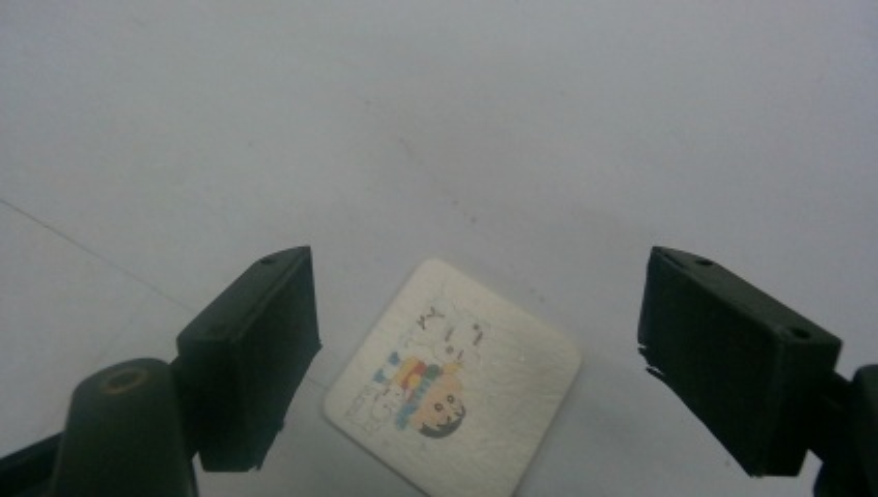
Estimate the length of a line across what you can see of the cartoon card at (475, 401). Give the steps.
True span ≈ 5.7 cm
Edges: (372, 336), (539, 442)
Span in the image = √((539 - 372)² + (442 - 336)²) = 198 px
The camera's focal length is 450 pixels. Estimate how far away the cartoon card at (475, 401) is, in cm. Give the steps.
Depth = focal length × true span / span in the image = 450 × 5.7 / 198 = 13.0 cm
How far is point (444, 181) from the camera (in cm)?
16.0
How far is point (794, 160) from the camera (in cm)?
16.2
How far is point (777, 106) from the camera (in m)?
0.17
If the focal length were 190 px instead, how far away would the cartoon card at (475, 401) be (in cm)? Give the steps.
Depth = focal length × true span / span in the image = 190 × 5.7 / 198 = 5.5 cm
